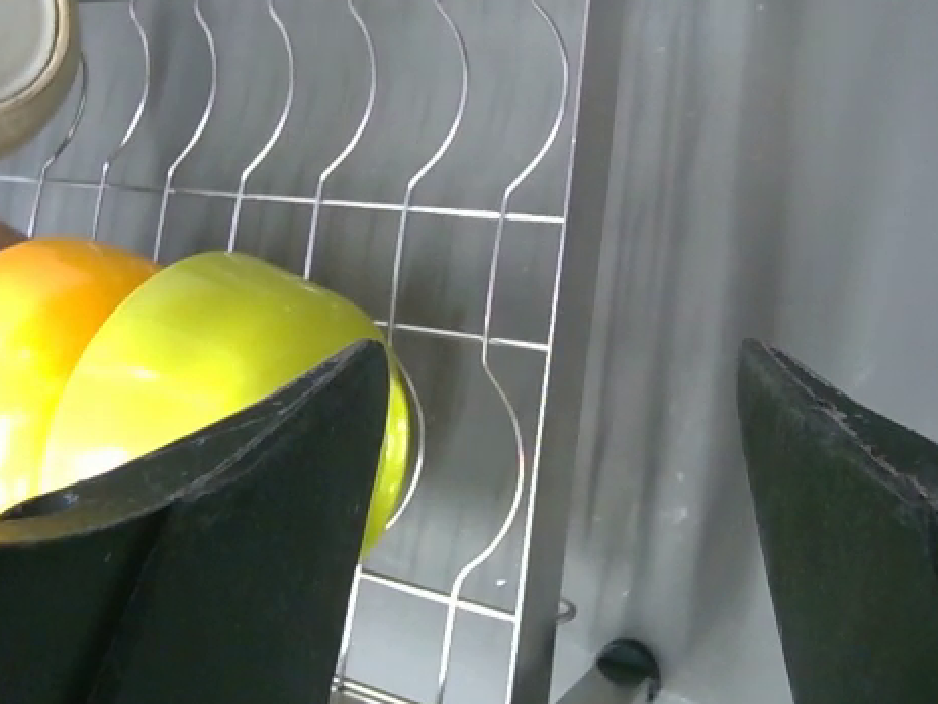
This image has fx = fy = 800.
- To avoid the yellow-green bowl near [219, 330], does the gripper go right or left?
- right
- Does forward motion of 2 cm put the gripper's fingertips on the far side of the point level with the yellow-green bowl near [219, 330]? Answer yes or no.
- no
